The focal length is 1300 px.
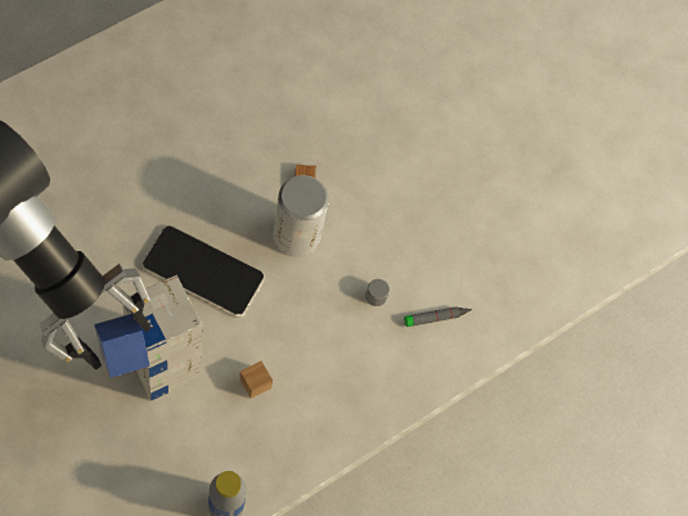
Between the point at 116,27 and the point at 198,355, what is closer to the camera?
the point at 198,355

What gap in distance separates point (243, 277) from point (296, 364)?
0.141 metres

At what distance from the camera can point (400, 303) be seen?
5.826ft

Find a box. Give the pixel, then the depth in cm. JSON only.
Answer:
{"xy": [170, 339], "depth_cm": 151.4}

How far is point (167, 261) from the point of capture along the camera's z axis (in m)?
1.754

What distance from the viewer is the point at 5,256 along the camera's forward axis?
47.56 inches

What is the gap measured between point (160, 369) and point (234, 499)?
184 millimetres

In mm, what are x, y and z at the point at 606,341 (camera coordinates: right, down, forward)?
(496, 158, 2499)

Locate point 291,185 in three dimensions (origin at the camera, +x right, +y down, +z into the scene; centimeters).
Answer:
(-6.9, -9.4, 169.4)

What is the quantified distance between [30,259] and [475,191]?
2.671 ft

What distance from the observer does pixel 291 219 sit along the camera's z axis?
168.6 centimetres

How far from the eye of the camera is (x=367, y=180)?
72.78 inches

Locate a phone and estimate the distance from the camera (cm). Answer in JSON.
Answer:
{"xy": [203, 270], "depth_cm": 175.4}

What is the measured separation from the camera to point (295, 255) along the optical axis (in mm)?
1779

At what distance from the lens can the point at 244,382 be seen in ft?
5.520

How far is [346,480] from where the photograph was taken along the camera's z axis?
7.641ft

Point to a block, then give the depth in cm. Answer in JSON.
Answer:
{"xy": [256, 378], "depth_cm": 167.4}

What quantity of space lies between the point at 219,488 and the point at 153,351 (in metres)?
0.179

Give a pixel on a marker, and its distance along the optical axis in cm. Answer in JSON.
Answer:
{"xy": [435, 315], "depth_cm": 175.7}
